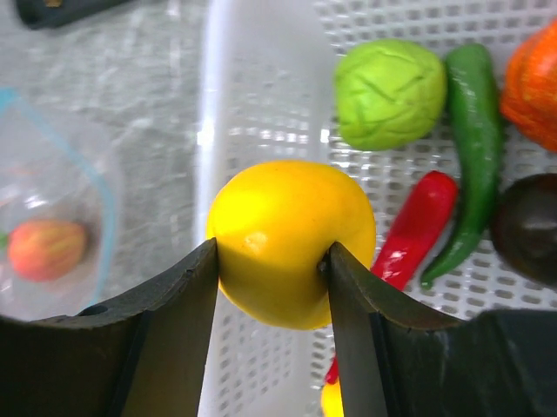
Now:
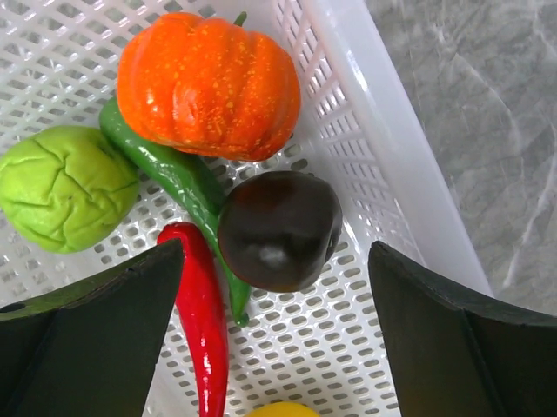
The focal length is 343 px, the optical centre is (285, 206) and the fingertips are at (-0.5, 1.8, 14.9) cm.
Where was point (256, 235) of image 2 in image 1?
out of view
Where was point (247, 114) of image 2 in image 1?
out of view
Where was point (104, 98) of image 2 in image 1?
[455, 40]
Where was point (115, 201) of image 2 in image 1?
[424, 127]
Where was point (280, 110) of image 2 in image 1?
out of view
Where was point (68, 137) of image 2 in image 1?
[433, 56]
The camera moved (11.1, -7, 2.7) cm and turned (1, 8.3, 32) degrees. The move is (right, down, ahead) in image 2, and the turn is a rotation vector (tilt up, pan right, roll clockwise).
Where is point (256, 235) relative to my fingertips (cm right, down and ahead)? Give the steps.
In image 1: out of view, so can't triangulate
Depth by eye ≈ 15.6 cm
Right of the camera = (x - centre x) × depth / focal length = (256 - 285) × 15.6 / 343 = -1.3 cm
Down from the camera = (y - centre y) × depth / focal length = (235 - 206) × 15.6 / 343 = 1.3 cm
Offset = (right, down, depth) - fingertips = (-1.3, 1.3, 15.6) - (-0.5, 1.8, 14.9) = (-0.8, -0.5, 0.7) cm
If I closed now, would that point be between the fingertips? maybe
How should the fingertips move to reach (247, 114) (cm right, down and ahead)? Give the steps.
In image 1: out of view, so can't triangulate
Depth by eye ≈ 13.3 cm
Right of the camera = (x - centre x) × depth / focal length = (247 - 285) × 13.3 / 343 = -1.5 cm
Down from the camera = (y - centre y) × depth / focal length = (114 - 206) × 13.3 / 343 = -3.6 cm
Offset = (right, down, depth) - fingertips = (-1.5, -3.6, 13.3) - (-0.5, 1.8, 14.9) = (-1.0, -5.4, -1.6) cm
If I closed now, would that point be between the fingertips? no
